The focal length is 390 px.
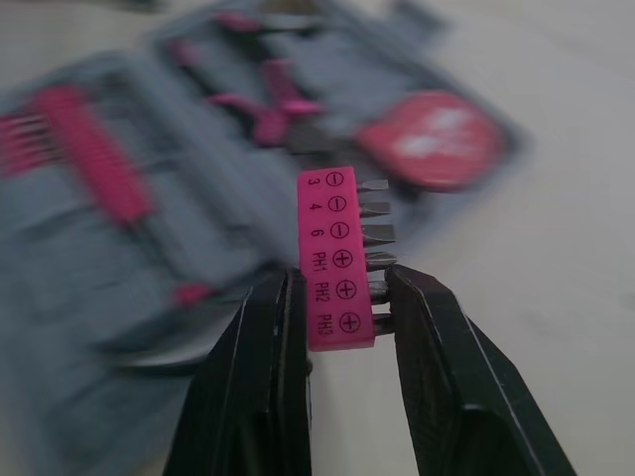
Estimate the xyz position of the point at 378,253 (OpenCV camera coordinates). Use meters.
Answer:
(0.016, 0.004, 0.106)

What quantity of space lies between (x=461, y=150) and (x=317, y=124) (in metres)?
0.077

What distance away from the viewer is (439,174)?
0.618 feet

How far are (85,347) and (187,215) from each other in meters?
0.069

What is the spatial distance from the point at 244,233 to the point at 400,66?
140mm

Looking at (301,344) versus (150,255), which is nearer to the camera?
(301,344)

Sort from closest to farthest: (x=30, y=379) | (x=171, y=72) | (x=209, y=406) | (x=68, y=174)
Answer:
(x=209, y=406), (x=30, y=379), (x=68, y=174), (x=171, y=72)

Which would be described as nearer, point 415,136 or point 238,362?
point 238,362

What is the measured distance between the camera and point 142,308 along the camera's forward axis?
161 millimetres

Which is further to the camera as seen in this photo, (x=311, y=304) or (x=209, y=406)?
(x=311, y=304)

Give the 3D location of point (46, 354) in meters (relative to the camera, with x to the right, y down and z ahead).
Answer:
(-0.108, 0.045, 0.152)

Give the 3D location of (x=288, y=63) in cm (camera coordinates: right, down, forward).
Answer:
(-1.9, -10.7, 23.4)

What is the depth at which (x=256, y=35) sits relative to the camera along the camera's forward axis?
24.4 centimetres

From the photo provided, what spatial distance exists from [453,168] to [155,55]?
0.614 ft

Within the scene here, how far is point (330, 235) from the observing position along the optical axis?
0.333 feet

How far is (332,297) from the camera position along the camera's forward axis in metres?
0.095

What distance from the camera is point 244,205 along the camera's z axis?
0.182m

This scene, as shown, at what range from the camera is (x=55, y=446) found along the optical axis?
5.46 inches

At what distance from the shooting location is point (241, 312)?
7.4 cm

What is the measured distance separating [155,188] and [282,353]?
5.90 inches

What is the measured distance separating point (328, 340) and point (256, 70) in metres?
0.189

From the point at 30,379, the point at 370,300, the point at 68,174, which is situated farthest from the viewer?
the point at 68,174

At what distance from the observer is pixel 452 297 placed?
0.076m
